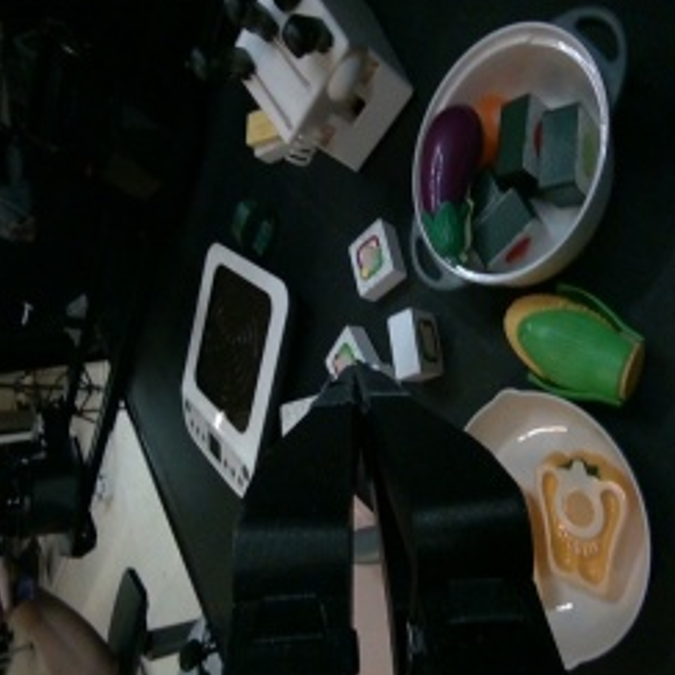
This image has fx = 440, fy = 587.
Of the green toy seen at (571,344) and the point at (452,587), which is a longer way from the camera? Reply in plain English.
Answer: Between the green toy seen at (571,344) and the point at (452,587), the object deeper in the scene is the green toy seen at (571,344).
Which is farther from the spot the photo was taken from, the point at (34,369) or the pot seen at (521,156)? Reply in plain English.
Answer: Looking at the point at (34,369) and the pot seen at (521,156), the one further back is the point at (34,369).
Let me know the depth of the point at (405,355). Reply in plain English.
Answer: The point at (405,355) is at a depth of 300 mm.
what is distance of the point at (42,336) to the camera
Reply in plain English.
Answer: The z-distance from the camera to the point at (42,336) is 765 mm.
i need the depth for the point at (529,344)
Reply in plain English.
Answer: The estimated depth of the point at (529,344) from the camera is 251 mm.
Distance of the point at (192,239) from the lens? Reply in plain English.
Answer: The picture puts the point at (192,239) at a depth of 581 mm.
